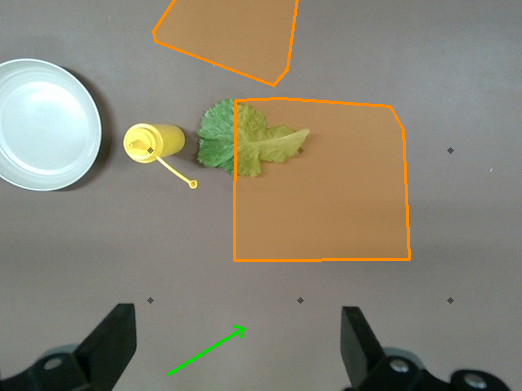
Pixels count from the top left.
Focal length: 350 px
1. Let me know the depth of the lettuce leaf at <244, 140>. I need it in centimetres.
The estimated depth of the lettuce leaf at <244, 140> from the camera is 53.8 cm.
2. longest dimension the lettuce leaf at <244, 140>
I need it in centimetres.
The physical length of the lettuce leaf at <244, 140> comes to roughly 14.9 cm.
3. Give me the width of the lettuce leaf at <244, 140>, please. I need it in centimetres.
Side to side, the width of the lettuce leaf at <244, 140> is about 10.6 cm.
